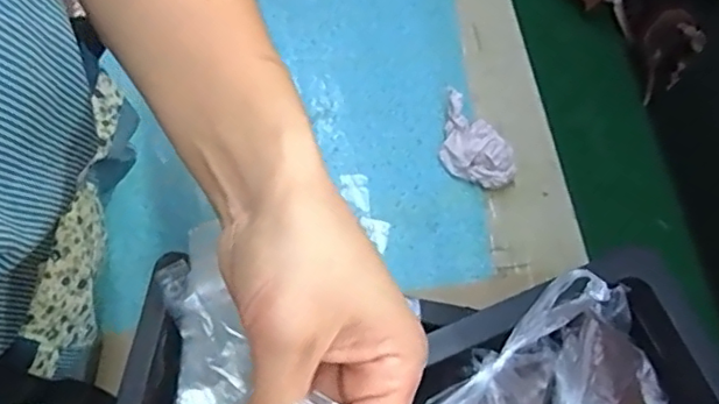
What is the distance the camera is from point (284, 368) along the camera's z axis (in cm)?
21.3

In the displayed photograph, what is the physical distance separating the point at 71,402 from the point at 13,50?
0.27m

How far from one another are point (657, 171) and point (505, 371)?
1.158ft

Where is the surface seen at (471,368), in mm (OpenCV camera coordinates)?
(65, 97, 384)

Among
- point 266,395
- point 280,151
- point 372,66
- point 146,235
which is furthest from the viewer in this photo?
point 372,66

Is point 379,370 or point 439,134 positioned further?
point 439,134

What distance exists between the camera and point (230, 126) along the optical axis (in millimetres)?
268

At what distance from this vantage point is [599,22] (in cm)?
69.9

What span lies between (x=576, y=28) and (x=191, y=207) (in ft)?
1.43

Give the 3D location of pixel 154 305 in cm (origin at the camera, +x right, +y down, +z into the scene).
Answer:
(-14.7, 7.4, 46.2)

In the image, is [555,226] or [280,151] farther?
[555,226]

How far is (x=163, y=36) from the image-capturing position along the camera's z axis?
29.0 centimetres

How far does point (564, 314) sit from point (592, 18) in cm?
43.4

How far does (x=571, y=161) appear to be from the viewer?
644mm

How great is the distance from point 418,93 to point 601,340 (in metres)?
0.33

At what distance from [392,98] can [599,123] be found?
0.671ft

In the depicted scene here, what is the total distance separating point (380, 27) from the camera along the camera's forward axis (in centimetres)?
67.5

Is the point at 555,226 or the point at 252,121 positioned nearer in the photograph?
the point at 252,121

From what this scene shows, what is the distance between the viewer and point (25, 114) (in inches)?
11.49

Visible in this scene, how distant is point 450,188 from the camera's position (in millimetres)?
615

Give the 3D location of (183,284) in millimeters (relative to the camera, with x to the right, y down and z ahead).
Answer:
(-127, 59, 464)

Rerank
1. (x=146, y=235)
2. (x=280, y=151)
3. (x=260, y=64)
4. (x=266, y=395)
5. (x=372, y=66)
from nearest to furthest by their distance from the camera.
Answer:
(x=266, y=395) → (x=280, y=151) → (x=260, y=64) → (x=146, y=235) → (x=372, y=66)

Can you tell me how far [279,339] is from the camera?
0.696ft
